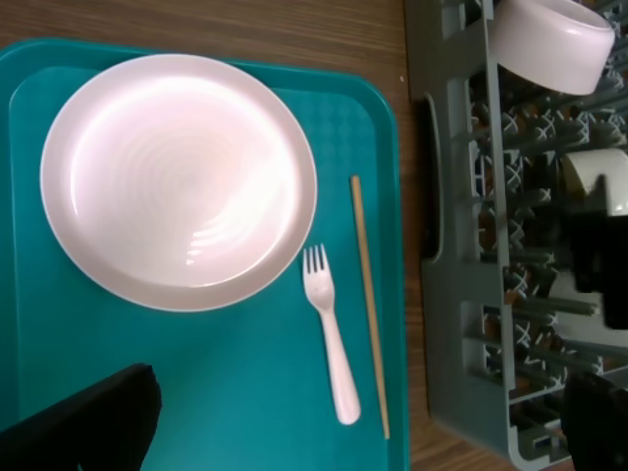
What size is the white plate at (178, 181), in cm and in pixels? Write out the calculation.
Actual span: about 18.3 cm
Opposite edges: (178, 55), (178, 310)
Span in the image = 310 - 55 = 255 px
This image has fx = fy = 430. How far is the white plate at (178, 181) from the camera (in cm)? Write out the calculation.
Distance from the camera = focal length * actual span / span in the image = 430 * 18.3 / 255 = 30.9 cm
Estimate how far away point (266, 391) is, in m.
0.35
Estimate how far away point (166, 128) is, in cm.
31.5
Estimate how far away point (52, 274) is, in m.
0.29
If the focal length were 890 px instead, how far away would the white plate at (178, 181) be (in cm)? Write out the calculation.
Distance from the camera = focal length * actual span / span in the image = 890 * 18.3 / 255 = 63.9 cm
